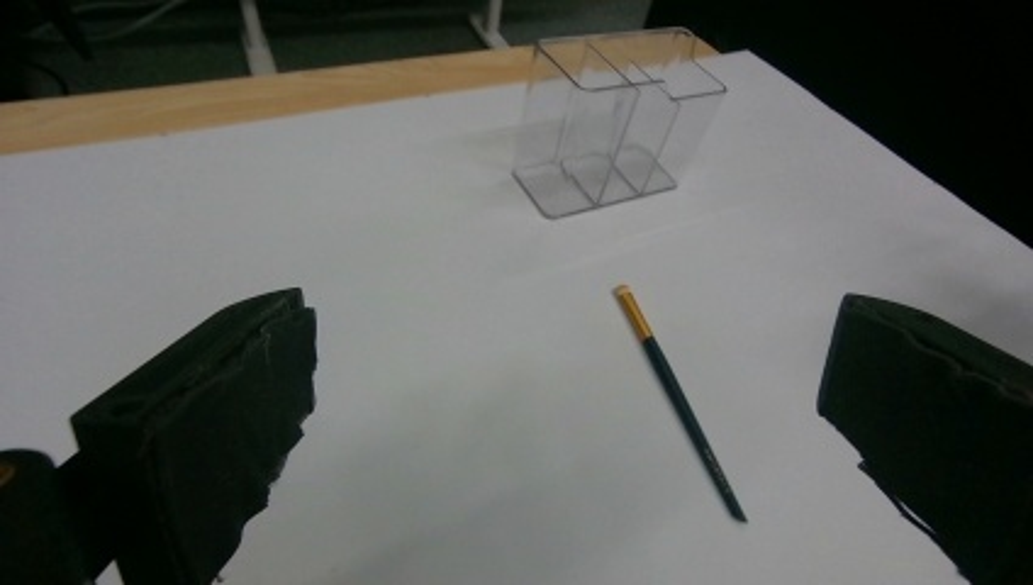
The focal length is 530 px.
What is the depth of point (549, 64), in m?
0.319
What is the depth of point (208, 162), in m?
0.361
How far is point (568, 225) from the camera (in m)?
0.378
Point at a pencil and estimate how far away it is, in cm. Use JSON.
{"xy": [676, 396], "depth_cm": 29.8}
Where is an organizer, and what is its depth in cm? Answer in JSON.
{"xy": [617, 120], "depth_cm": 32.9}
